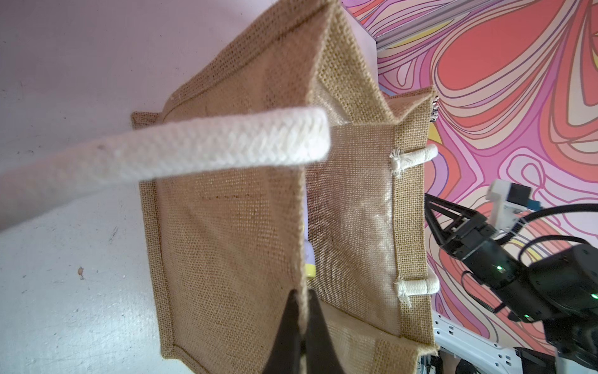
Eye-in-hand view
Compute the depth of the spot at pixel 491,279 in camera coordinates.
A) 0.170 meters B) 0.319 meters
B)
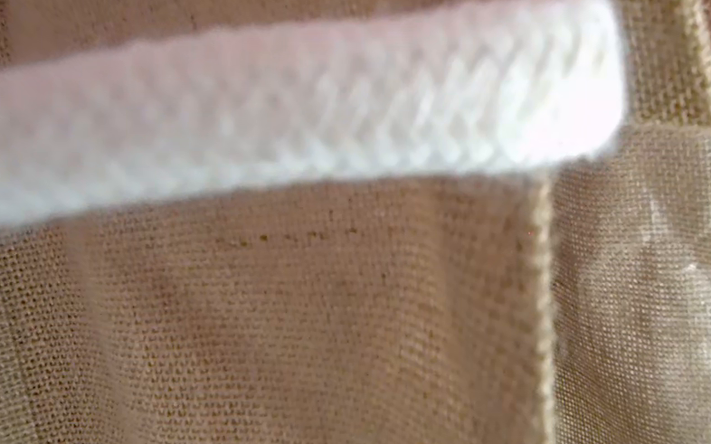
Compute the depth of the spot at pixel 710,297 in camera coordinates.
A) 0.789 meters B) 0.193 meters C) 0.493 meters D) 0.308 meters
B)
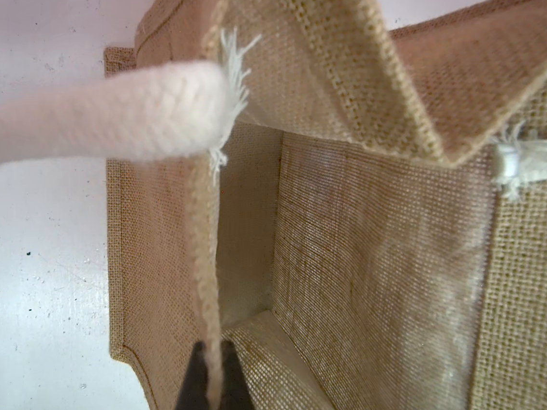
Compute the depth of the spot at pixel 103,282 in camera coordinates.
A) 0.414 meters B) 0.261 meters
B)
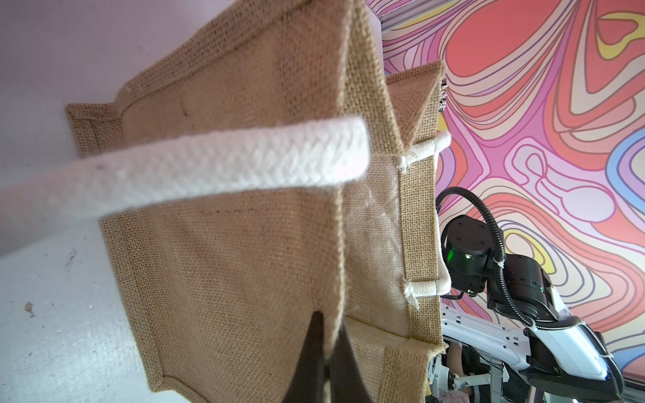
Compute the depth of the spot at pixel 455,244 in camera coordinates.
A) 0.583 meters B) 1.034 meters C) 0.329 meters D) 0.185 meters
C)
